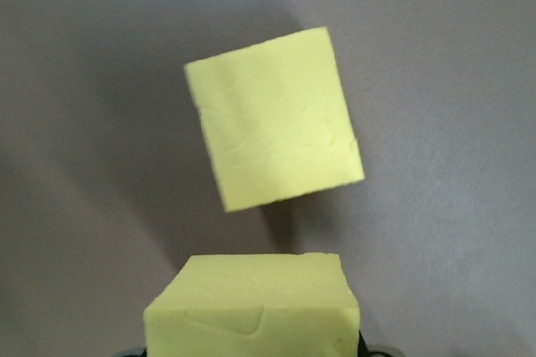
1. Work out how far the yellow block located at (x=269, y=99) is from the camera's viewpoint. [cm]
Approximately 15.0 centimetres.
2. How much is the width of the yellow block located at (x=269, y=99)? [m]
Approximately 0.057 metres.
